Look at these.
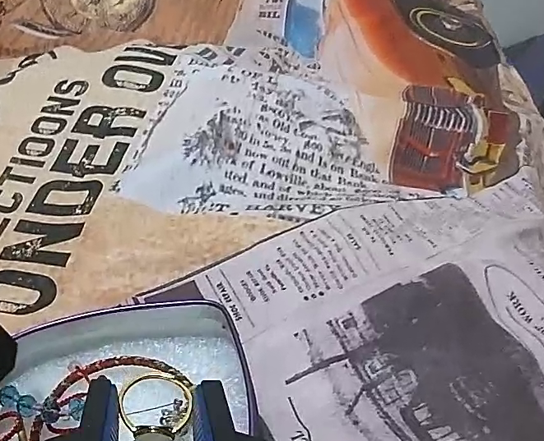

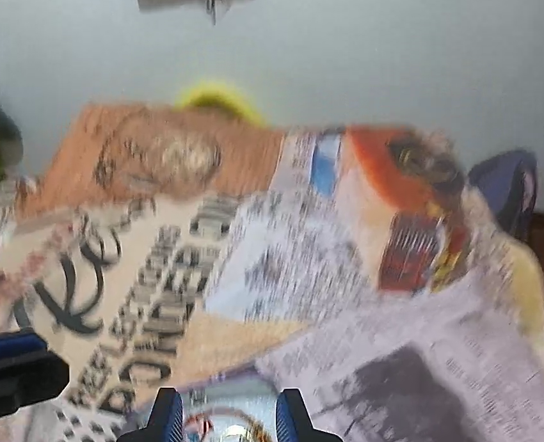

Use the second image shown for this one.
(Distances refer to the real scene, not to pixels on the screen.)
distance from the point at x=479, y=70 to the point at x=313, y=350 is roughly 139.8 centimetres
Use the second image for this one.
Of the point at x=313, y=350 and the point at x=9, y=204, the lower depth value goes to the point at x=313, y=350.
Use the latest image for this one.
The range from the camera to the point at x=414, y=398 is 23.1 centimetres.
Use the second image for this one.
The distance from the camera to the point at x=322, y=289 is 35.4 centimetres.
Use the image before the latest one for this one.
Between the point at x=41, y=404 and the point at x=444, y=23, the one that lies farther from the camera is the point at x=444, y=23.
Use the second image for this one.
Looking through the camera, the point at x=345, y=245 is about 40.7 centimetres away.
